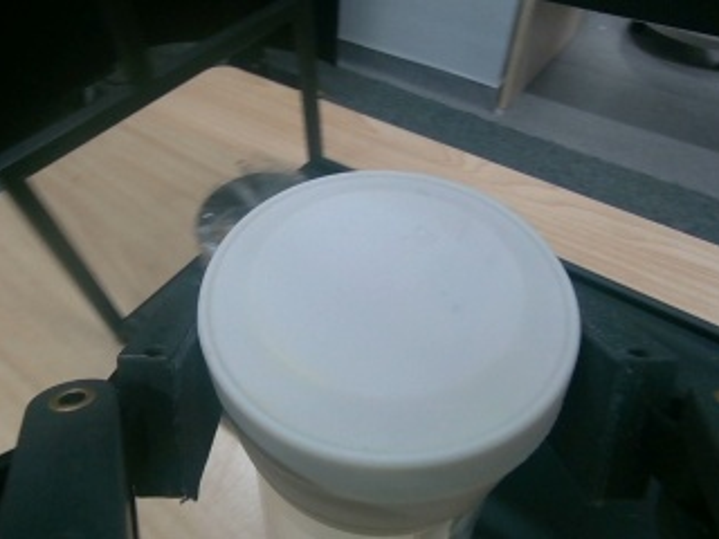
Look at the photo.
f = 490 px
| lens-to-white-lidded round jar seen at column 389, row 337 distance | 79mm |
| pixel column 331, row 472 distance to camera | 67mm |
| pixel column 587, row 30 depth value | 2083mm |
| camera depth of pixel column 697, row 178 | 1449mm |
